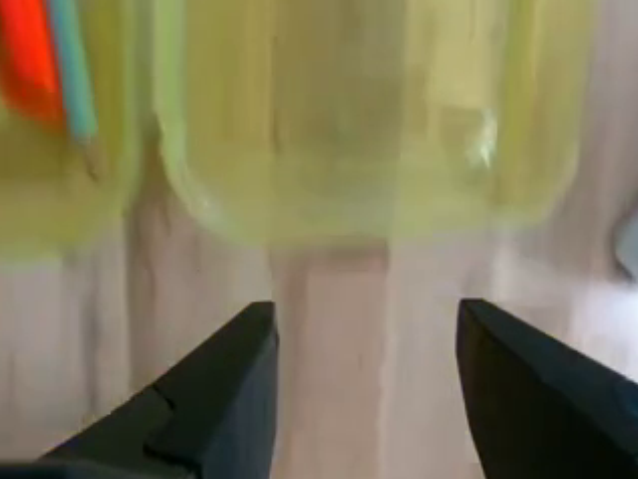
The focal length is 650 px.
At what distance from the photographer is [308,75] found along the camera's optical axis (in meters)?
0.198

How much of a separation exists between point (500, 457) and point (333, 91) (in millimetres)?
136

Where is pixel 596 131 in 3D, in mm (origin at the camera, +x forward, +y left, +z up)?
(236, -100, 39)

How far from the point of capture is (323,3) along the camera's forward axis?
0.193 m

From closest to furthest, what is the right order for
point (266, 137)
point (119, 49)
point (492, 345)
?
point (492, 345), point (119, 49), point (266, 137)

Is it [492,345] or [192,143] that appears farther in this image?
[192,143]

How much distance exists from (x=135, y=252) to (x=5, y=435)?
0.221 feet

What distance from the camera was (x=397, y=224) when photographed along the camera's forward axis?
0.220m

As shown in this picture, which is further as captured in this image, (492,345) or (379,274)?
(379,274)

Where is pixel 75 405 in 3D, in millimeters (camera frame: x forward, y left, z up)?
(200, 74, -50)

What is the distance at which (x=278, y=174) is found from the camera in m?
0.202

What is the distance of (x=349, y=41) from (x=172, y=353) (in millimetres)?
111

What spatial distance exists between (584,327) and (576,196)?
0.055m

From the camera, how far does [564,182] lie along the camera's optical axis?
23.7cm

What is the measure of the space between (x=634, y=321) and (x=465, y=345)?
0.199m

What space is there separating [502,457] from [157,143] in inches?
5.26

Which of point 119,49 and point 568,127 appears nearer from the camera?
point 119,49

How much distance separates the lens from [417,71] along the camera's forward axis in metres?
0.208

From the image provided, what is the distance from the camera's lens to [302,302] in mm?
216

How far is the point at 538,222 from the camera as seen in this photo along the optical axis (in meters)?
0.239

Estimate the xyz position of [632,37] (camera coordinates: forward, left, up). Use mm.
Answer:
(229, -111, 72)

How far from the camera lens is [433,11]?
0.669 ft

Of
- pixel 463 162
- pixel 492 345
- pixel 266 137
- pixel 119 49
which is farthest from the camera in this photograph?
pixel 463 162
